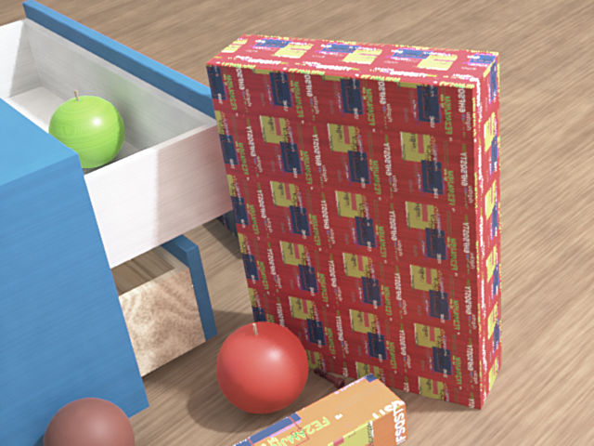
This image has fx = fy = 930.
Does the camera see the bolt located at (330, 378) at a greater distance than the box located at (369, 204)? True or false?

true

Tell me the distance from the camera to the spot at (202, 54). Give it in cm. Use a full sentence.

Along the camera's viewing axis, the spot at (202, 54) is 141.6 cm out.

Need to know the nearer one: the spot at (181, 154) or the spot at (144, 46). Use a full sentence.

In the depth comparison of the spot at (181, 154) and the spot at (144, 46), the closer one is the spot at (181, 154).

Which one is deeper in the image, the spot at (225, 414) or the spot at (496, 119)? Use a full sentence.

Measured from the camera, the farther of the spot at (496, 119) and the spot at (225, 414) is the spot at (225, 414).

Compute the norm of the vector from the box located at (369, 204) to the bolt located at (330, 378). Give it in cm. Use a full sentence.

The bolt located at (330, 378) lies at a distance from the box located at (369, 204) of about 17.3 cm.

